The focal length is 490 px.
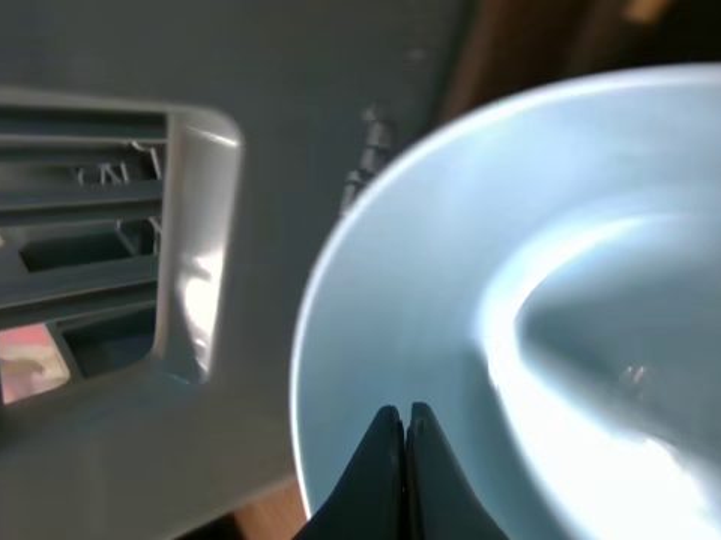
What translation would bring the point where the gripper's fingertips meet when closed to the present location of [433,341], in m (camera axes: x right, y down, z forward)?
(0.009, -0.019, 0.009)

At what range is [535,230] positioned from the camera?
0.292ft

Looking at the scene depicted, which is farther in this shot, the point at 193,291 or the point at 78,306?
the point at 78,306

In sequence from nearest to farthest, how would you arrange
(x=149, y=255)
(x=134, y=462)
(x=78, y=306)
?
(x=134, y=462), (x=78, y=306), (x=149, y=255)

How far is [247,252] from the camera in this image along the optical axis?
0.097m

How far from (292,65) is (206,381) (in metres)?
0.069

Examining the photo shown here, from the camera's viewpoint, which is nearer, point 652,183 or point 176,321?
point 652,183

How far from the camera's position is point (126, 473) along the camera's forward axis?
0.111 metres

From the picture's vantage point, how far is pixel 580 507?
104 millimetres

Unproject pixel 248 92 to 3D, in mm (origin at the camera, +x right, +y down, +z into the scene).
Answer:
(-18, -29, 79)

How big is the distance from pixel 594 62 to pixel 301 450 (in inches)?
3.72

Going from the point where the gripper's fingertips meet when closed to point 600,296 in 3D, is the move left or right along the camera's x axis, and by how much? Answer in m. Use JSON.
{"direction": "right", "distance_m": 0.040}

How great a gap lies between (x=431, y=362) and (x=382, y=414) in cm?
2.0

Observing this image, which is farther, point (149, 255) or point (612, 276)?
point (149, 255)

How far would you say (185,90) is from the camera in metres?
0.074

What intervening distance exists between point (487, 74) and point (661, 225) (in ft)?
0.154

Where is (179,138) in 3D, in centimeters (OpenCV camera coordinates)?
(-2.9, -2.2, 8.2)

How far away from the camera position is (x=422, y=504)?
0.209 feet

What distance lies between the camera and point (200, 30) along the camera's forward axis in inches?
2.76

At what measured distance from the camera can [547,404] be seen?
0.342 feet

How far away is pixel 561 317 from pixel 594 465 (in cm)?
3.4

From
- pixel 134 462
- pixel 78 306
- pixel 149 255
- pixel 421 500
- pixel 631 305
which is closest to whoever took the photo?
pixel 421 500

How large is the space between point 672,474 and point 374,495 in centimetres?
6.4

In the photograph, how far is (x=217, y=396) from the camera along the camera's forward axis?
11.5 cm

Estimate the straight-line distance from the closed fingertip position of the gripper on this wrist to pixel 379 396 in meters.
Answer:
0.012

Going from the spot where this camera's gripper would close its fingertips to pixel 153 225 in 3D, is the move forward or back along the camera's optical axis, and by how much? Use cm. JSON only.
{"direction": "forward", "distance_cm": 13.6}

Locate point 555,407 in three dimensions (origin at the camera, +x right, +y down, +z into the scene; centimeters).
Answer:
(4.2, 3.0, 10.3)
